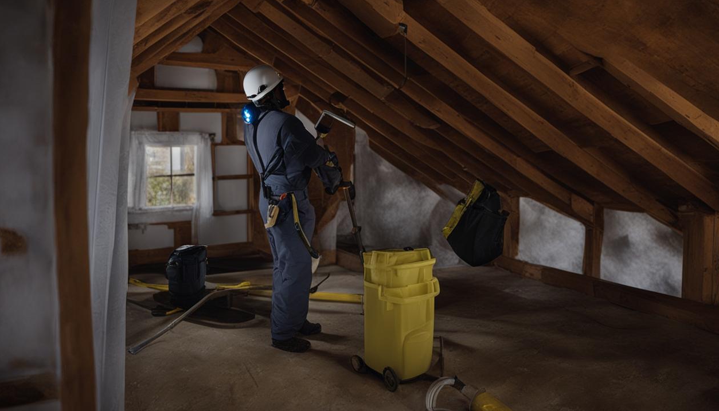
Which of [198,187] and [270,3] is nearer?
[270,3]

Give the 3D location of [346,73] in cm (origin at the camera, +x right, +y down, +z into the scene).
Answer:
(-9, -95, 388)

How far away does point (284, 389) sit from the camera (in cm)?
257

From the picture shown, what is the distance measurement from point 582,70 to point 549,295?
7.38 ft

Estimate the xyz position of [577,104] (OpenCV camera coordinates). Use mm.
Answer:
(1077, -502, 2660)

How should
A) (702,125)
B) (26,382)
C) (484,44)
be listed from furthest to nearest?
(484,44)
(702,125)
(26,382)

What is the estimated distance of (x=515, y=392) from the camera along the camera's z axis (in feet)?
8.24

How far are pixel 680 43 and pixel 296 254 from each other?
2064 millimetres

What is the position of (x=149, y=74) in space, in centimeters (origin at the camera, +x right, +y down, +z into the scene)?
(-222, -139, 574)

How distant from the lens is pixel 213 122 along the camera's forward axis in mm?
6292

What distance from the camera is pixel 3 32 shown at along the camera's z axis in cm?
67

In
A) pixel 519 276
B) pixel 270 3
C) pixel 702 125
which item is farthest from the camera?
pixel 519 276

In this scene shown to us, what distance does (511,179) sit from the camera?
448 centimetres

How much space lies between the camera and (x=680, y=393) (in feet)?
8.17

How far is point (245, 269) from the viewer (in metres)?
5.56

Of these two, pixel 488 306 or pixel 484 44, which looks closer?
pixel 484 44

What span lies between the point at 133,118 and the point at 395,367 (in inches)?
178

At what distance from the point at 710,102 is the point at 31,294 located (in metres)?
2.52

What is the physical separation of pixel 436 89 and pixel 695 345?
216 cm

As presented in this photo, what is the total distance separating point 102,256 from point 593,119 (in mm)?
2459

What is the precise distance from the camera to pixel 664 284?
4920mm

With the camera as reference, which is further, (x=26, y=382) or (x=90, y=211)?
(x=90, y=211)

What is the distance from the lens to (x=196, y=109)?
609cm
